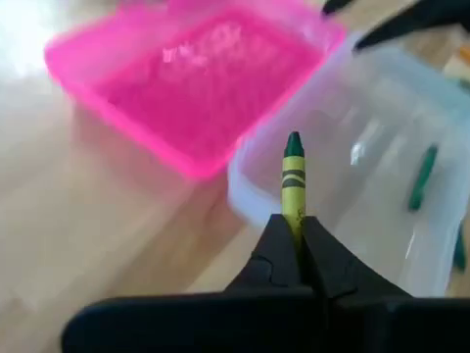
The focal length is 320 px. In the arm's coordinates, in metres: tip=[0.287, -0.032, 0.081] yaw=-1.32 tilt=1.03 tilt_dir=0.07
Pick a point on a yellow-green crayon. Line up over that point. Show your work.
Yellow-green crayon: at (294, 181)
Spot straight below the gripper: (247, 305)
Error right in the image ≈ -0.006 m (as if seen from straight overhead; perspective puts the point's pixel right of the landing spot)
Error up in the image ≈ 0.016 m
Image right, in the arm's axes = (cos(yaw), sin(yaw)) = (cos(-1.32), sin(-1.32)) = (0.248, -0.969)
Image up, in the arm's axes = (-sin(yaw), cos(yaw)) = (0.969, 0.248)
Move = error right × image right + error up × image up = -0.006 × (0.248, -0.969) + 0.016 × (0.969, 0.248) = (0.014, 0.010) m
Target = tip + move = (0.287, -0.032) + (0.014, 0.010) = (0.301, -0.022) m
Distance to move = √(0.014² + 0.010²) = 0.017 m
Lined up before the move (within 0.02 m)? 0.017 < 0.02, so yes
